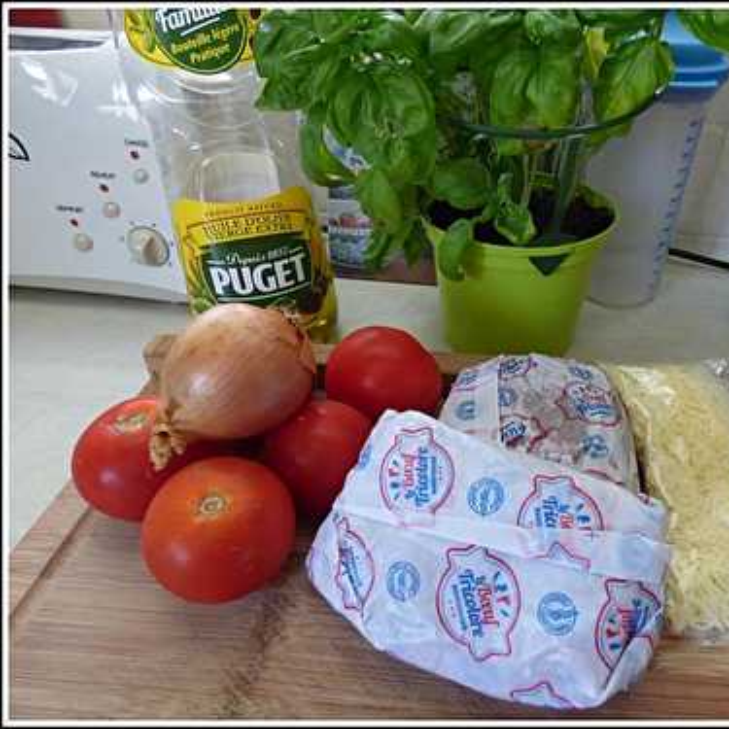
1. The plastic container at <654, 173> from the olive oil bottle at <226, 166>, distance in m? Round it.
0.28
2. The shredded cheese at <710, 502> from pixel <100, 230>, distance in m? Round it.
0.43
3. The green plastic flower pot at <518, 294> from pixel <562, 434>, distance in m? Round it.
0.12
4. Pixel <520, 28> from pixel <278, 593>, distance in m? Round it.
0.31
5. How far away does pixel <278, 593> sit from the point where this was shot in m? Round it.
0.44
